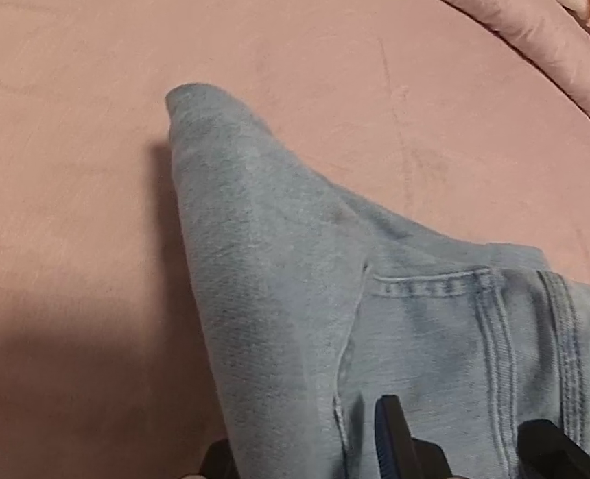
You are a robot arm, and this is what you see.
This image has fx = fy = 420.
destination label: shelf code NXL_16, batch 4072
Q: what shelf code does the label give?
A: NXL_16
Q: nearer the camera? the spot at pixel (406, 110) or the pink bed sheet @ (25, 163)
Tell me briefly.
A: The pink bed sheet @ (25, 163).
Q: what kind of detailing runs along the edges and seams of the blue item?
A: lines of stitching
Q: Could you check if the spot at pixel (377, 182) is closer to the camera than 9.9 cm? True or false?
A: false
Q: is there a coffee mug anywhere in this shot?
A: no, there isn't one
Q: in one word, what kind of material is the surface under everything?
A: fabric
